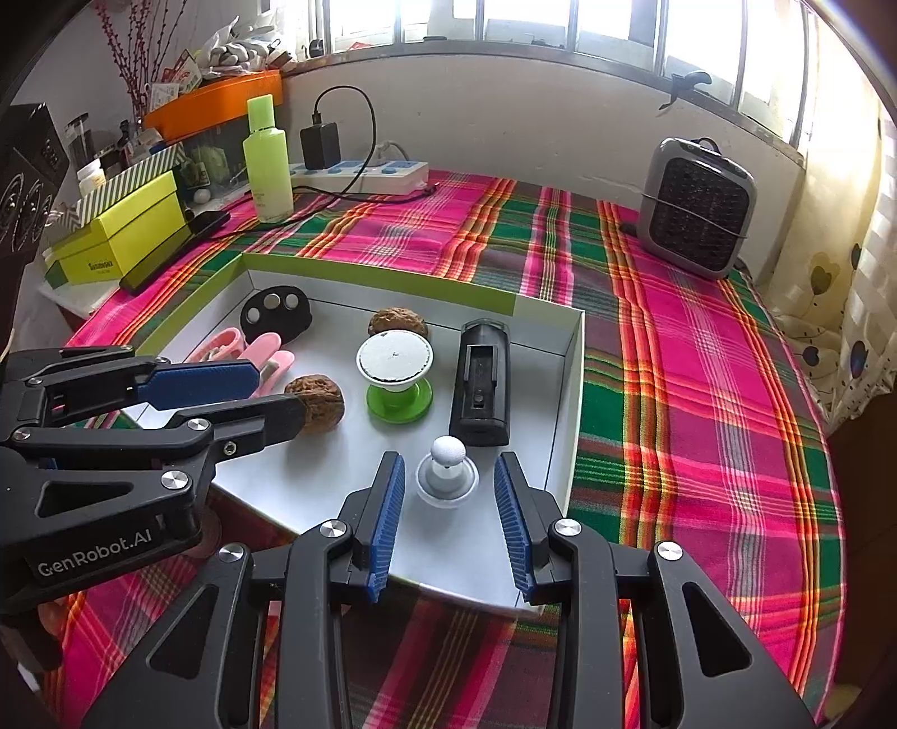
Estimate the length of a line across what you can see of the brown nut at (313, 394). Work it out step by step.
Physical size ≈ 2.7 cm
Opposite edges: (306, 375), (328, 430)
Apparent size = √((328 − 306)² + (430 − 375)²) = 59 px
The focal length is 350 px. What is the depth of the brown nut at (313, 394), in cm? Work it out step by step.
Depth = focal length × physical size / apparent size = 350 × 2.7 / 59 = 16.0 cm
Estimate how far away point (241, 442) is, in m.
0.10
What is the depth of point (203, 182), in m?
0.42
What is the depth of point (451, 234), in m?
0.30
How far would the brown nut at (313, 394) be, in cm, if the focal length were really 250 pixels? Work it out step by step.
Depth = focal length × physical size / apparent size = 250 × 2.7 / 59 = 11.4 cm
